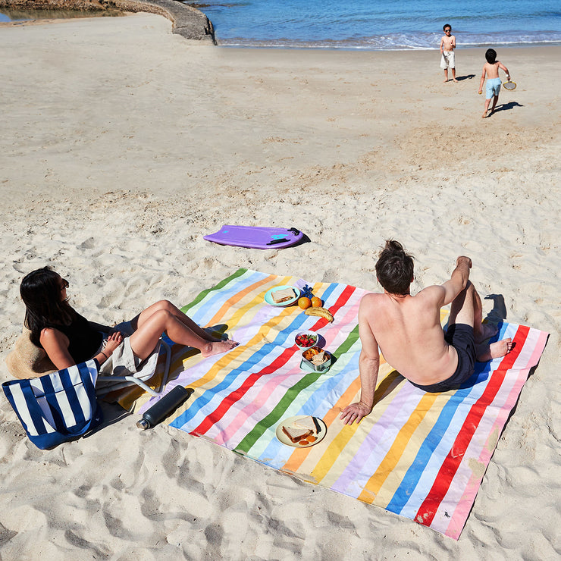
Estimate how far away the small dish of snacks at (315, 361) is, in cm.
405.5
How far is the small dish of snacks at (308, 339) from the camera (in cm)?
427.3
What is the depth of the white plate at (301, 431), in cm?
345.6
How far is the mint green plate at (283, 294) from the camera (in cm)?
491.8
